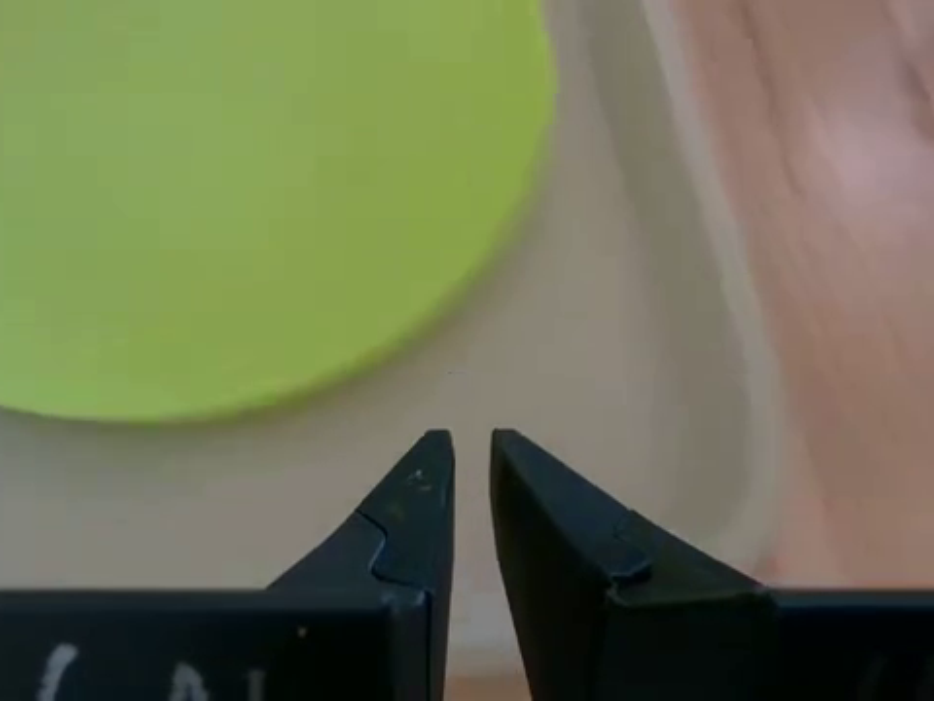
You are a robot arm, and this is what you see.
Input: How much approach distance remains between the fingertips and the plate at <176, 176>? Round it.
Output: 12 cm
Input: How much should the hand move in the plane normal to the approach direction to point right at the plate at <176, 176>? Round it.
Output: 9 cm to the left, 4 cm up
